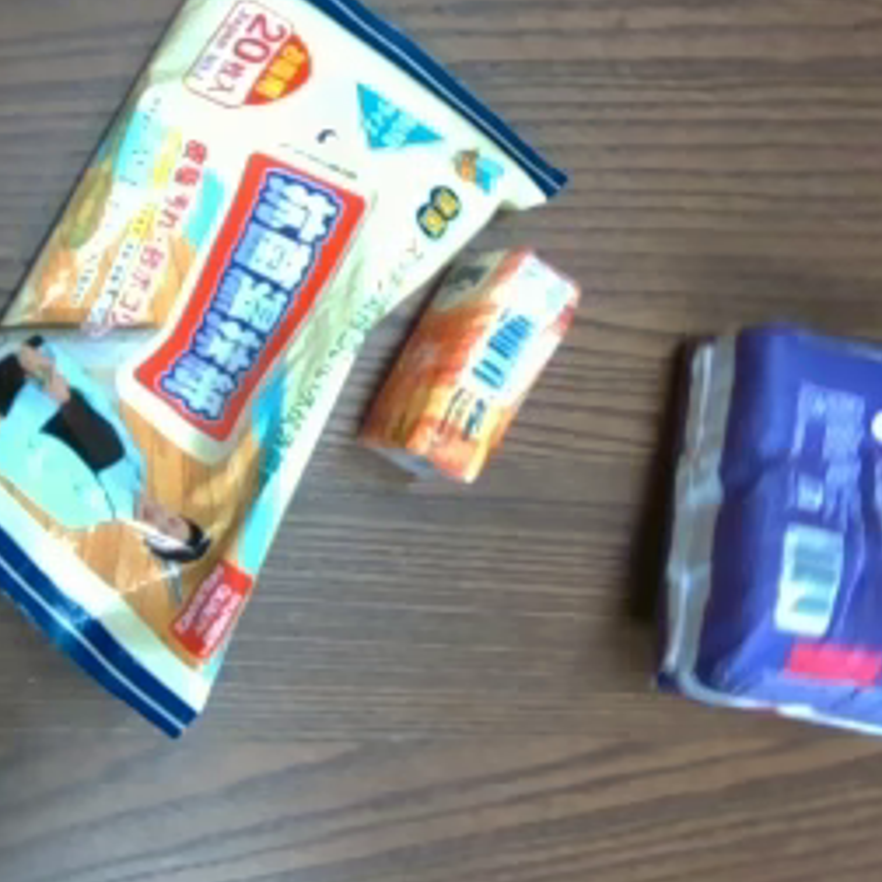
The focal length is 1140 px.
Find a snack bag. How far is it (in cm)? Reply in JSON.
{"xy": [96, 435], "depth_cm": 33.3}
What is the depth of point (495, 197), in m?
0.384
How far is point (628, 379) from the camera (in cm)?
42.1
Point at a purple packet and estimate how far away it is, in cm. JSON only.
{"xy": [841, 610], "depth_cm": 38.3}
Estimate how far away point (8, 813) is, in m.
0.380
